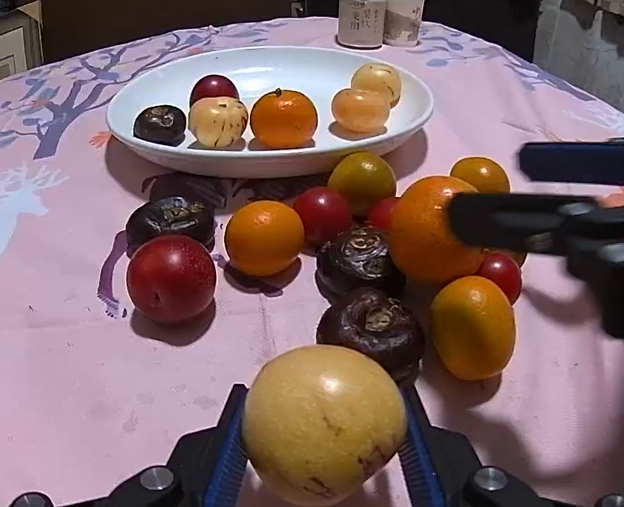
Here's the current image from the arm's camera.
Of the surface at (394, 448) and the paper cup at (404, 18), which one is farther from the camera? Reply in plain English. Between the paper cup at (404, 18) and the surface at (394, 448), the one lying at greater depth is the paper cup at (404, 18).
in the picture how much farther away the can at (361, 16) is than the surface at (12, 172)
[mm] Reply in plain English. Measured from the camera, the can at (361, 16) sits behind the surface at (12, 172) by 238 mm.
What is the depth value of the surface at (524, 287)? [mm] Reply in plain English. The surface at (524, 287) is at a depth of 205 mm.
What's the depth to the surface at (473, 13)? [mm] Reply in plain English. The surface at (473, 13) has a depth from the camera of 1407 mm.
From this vantage point, how far off is the surface at (616, 104)? [mm] Reply in plain English. The z-distance from the camera to the surface at (616, 104) is 1315 mm.
